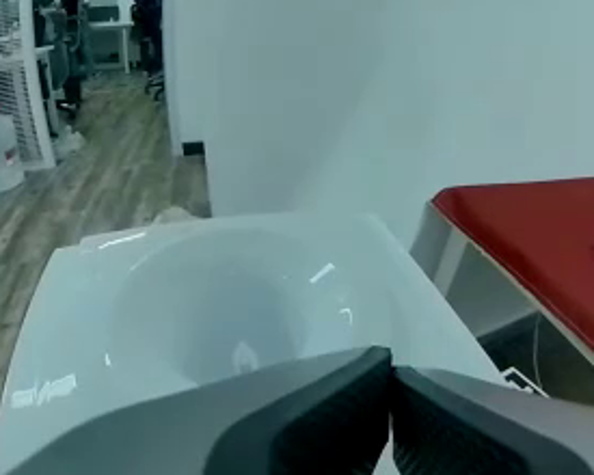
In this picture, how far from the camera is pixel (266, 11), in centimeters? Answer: 32.9 cm.
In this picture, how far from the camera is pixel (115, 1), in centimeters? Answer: 386.3 cm.
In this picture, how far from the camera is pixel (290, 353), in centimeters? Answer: 18.4 cm.
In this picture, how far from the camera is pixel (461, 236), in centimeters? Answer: 55.8 cm.
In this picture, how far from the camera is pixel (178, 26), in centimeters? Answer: 178.5 cm.
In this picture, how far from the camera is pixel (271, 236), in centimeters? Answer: 25.1 cm.
